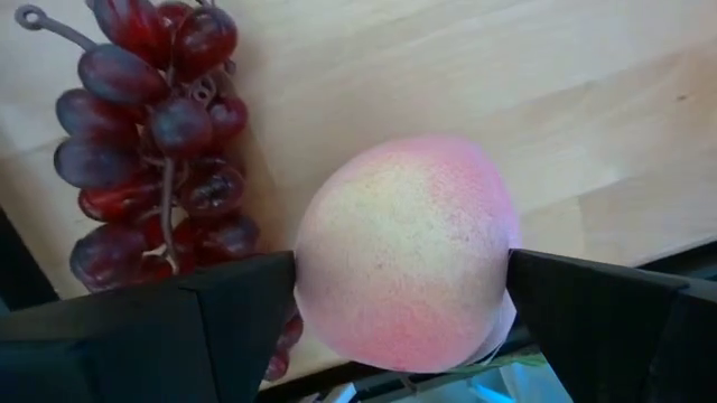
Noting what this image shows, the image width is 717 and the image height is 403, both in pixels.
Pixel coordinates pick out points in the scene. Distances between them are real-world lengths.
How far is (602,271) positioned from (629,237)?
13.2cm

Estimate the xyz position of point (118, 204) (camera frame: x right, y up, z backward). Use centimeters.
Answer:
(-7.8, 0.0, -11.5)

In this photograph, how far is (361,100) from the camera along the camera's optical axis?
0.147 meters

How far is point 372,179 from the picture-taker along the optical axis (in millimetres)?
109

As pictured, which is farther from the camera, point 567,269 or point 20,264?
point 20,264

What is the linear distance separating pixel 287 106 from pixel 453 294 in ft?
0.316

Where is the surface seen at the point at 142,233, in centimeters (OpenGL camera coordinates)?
(-7.4, -1.0, -12.1)

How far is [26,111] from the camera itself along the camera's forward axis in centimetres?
14.1

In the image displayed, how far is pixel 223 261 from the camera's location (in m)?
0.134

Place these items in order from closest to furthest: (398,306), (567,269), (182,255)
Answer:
1. (567,269)
2. (398,306)
3. (182,255)

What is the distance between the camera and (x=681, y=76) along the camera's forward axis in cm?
15.1

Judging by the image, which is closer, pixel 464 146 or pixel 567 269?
pixel 567 269

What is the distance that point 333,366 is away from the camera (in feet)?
0.624

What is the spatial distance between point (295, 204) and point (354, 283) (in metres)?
0.065

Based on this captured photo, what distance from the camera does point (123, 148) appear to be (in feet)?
0.354

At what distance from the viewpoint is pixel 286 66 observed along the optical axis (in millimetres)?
142

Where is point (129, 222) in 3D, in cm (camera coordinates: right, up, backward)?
(-7.7, -0.6, -12.0)

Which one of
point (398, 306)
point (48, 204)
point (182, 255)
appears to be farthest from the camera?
point (48, 204)

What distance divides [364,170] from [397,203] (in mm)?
15

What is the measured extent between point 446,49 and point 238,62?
0.082m

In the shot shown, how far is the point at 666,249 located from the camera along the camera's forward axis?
17.6cm

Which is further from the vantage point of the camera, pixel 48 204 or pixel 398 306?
pixel 48 204

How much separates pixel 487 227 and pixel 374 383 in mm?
124
